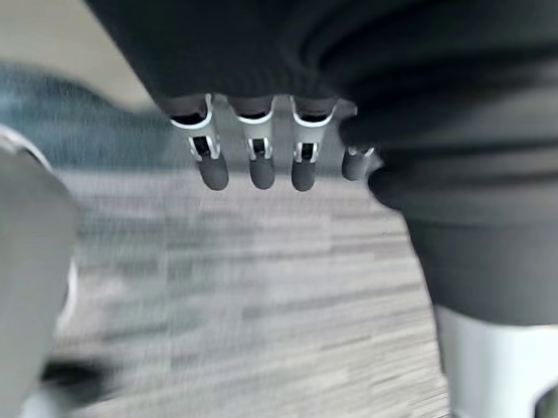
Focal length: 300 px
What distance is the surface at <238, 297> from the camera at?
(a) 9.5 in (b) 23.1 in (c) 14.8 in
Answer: b
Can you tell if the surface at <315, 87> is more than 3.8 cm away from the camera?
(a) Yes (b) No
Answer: a
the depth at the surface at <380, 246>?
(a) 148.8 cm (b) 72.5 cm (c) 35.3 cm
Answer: b
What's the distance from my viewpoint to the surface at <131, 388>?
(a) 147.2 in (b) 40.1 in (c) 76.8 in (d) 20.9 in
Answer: d
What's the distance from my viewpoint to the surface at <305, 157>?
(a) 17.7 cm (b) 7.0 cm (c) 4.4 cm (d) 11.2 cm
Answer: a
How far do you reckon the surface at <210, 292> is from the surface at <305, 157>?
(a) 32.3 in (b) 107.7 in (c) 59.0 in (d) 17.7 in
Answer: d
